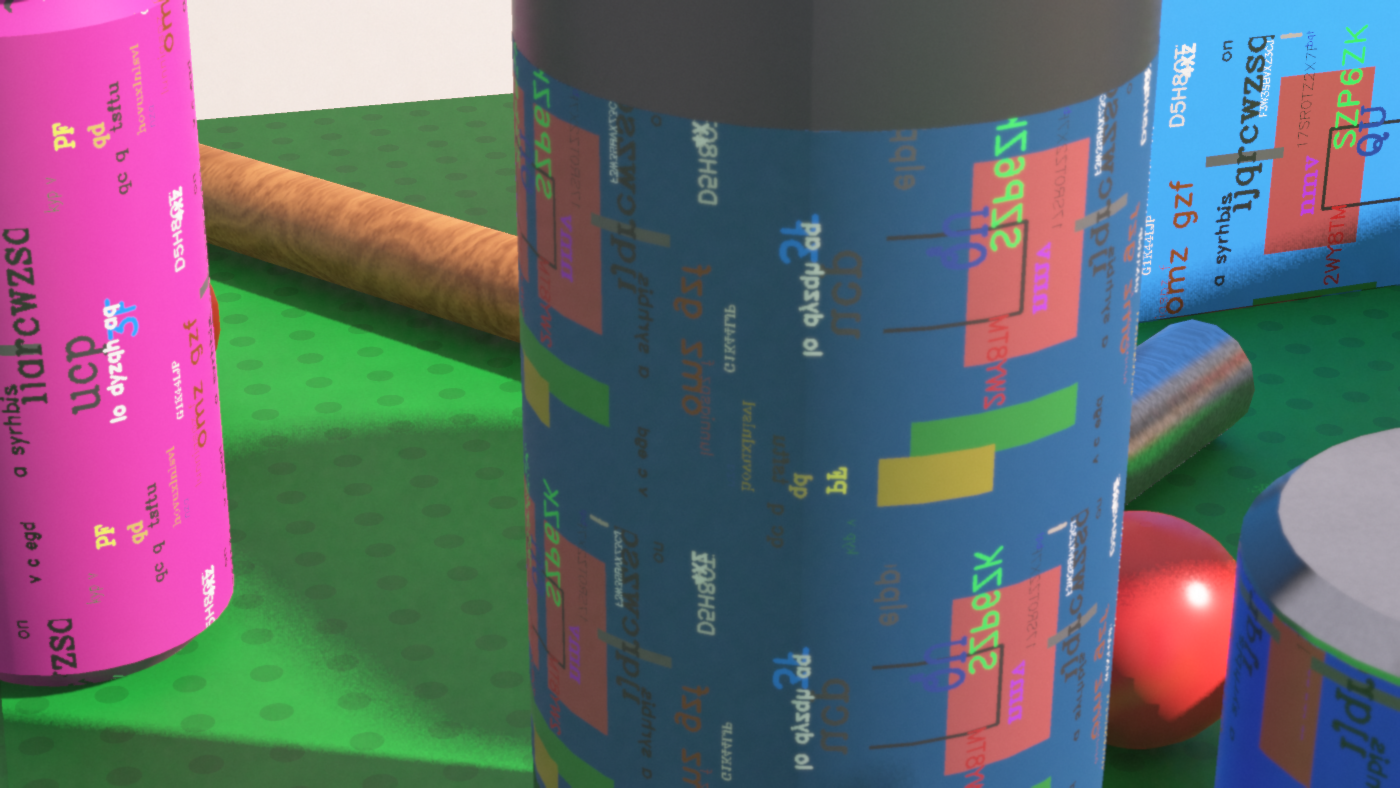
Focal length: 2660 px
Prompt: Depth-wise, pixel <1063, 164> or pixel <454, 81>: which comes first?
Response: pixel <1063, 164>

Prompt: Pixel <26, 16> vs pixel <681, 82>: how much deeper into the scene is the first, in centimetres? Number only.
Response: 12

Prompt: How far off is pixel <1109, 568> from whoever took this picture, in centimetres? Number only.
Response: 38

Prompt: What distance is pixel <1241, 229> from the camera at, in centimetres? Number only.
Response: 66

Prompt: how far apart pixel <454, 81> and pixel <26, 16>
(in centimetres) Number only.
Response: 59

Prompt: the depth at pixel <269, 212>, in centimetres? Number only.
Response: 68

Prompt: Tell me the distance between pixel <681, 82> and pixel <1063, 164>. (in centimetres) Number only.
Response: 5

Prompt: In the actual world, pixel <1109, 568> is how far from pixel <269, 212>, in centimetres? Number only.
Response: 35

